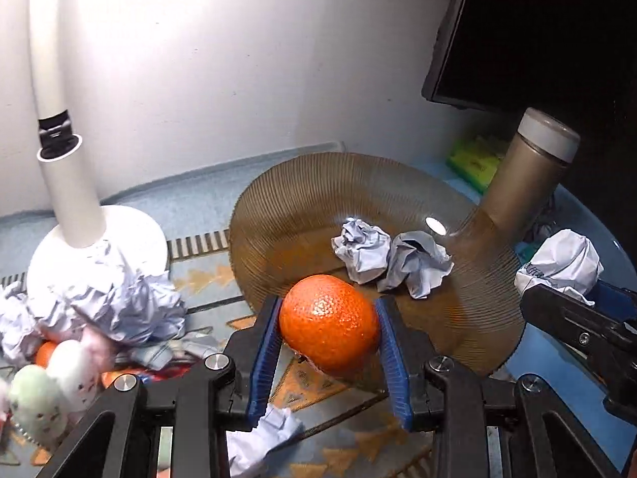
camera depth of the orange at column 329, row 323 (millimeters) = 98
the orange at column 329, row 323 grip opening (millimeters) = 36
